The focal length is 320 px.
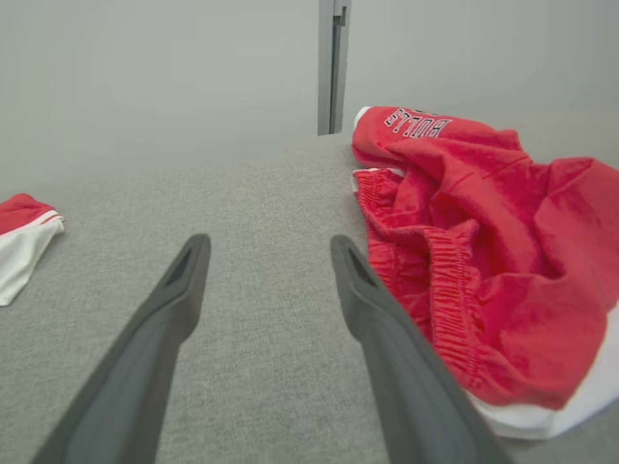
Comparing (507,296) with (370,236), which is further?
(370,236)

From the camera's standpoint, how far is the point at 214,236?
0.255m

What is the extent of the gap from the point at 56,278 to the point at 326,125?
0.637 metres

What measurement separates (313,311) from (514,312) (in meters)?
0.104

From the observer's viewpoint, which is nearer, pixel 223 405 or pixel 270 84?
pixel 223 405

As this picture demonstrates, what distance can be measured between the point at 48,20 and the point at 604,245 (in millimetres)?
785

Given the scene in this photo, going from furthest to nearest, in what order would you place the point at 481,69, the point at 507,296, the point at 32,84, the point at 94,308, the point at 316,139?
1. the point at 481,69
2. the point at 32,84
3. the point at 316,139
4. the point at 94,308
5. the point at 507,296

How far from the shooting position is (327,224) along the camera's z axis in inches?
10.34

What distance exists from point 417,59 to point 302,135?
0.986 ft

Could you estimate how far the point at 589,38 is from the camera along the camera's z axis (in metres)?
0.779

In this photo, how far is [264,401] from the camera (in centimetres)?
16.2

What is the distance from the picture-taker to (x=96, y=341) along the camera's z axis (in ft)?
0.600

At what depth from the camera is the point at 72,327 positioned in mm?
191

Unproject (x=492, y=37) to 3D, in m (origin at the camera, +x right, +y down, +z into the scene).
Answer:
(0.411, -0.438, 0.719)

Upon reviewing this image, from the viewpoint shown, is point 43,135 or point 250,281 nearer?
point 250,281

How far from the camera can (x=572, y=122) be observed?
1.458ft

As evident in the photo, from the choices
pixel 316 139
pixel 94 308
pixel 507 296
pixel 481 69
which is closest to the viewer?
pixel 507 296

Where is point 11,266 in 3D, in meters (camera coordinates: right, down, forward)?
(-0.228, 0.027, 0.217)

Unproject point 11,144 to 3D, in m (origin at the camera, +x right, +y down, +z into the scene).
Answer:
(-0.613, -0.181, 0.573)

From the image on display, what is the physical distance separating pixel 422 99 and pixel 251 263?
2.326 feet

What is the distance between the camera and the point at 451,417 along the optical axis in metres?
0.055

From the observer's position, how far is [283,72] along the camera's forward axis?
641 millimetres

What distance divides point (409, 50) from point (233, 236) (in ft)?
2.144
